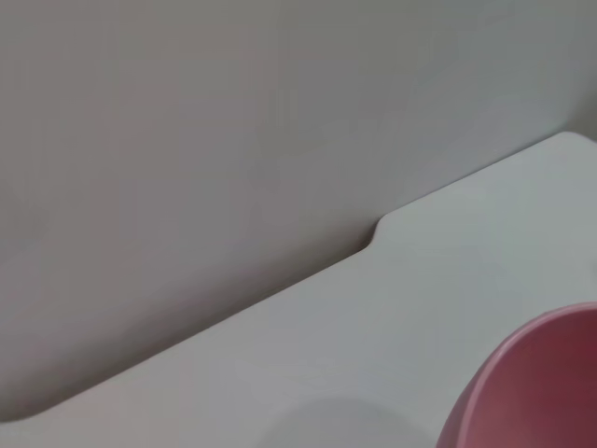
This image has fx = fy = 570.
The camera's distance to point (x=355, y=122) comes out to 43 cm.
The camera depth at the grey wall near (x=187, y=140) is 33 cm.
Point (x=158, y=305) is at a depth of 41 cm.
Point (x=173, y=380) sits 39 cm from the camera.
